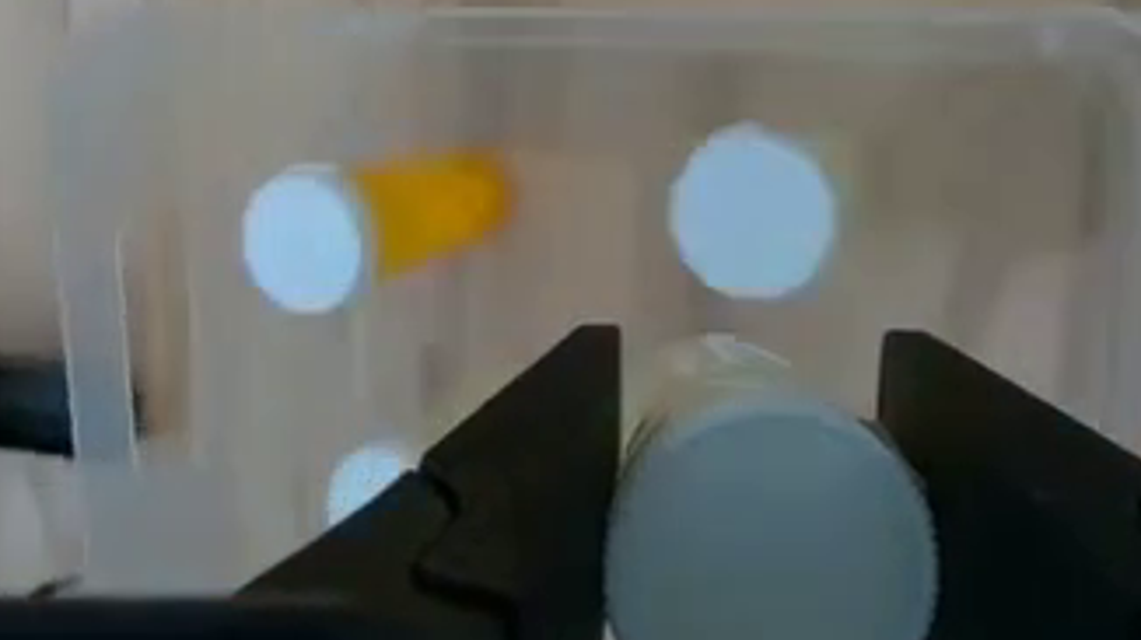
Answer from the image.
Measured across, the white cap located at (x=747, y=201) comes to 27mm.
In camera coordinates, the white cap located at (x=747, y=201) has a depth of 178mm.
